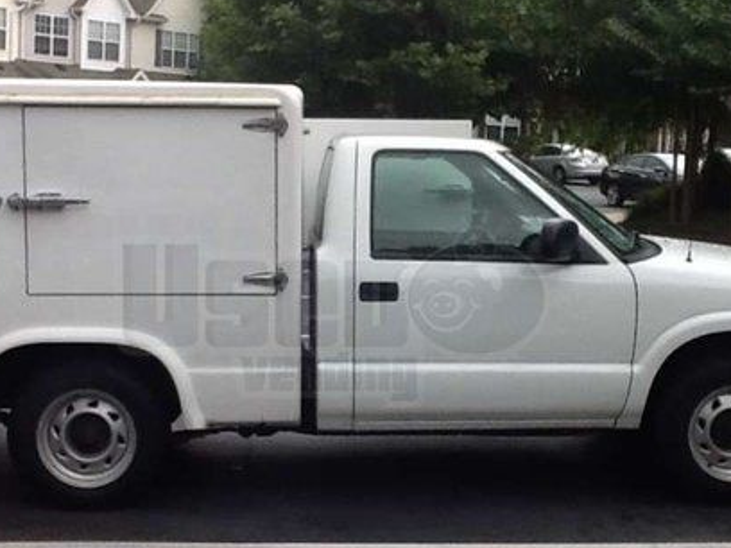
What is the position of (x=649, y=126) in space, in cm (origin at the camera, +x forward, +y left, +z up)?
(2418, -479, 249)

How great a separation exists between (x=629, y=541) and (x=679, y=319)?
111 cm

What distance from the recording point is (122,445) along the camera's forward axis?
22.3 feet

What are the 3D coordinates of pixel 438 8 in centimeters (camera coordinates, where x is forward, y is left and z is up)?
(2151, -109, 399)

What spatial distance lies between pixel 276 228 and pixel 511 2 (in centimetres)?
1606

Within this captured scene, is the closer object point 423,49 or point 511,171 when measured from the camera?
point 511,171

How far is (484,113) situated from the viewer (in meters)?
23.1

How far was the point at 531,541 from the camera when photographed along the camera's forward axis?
6459mm

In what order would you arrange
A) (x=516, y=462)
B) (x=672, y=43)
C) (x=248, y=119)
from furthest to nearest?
(x=672, y=43) > (x=516, y=462) > (x=248, y=119)

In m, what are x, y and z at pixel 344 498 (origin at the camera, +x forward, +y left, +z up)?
(7.19, 0.10, -1.14)

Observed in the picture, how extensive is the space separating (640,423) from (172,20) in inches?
1983

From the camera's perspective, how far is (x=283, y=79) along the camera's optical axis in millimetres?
21355

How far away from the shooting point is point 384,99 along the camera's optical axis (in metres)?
21.0

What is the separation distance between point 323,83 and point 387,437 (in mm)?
13375

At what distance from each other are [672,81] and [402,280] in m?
14.4

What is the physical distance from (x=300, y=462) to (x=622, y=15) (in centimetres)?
1381

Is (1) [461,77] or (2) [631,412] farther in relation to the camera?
(1) [461,77]

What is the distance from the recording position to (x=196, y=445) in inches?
329

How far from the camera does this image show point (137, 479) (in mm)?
6782

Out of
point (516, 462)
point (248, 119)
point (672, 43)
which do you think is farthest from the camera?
point (672, 43)

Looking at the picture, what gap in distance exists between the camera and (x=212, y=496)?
7.21m

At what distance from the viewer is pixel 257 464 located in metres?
7.89

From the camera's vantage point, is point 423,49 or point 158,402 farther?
point 423,49
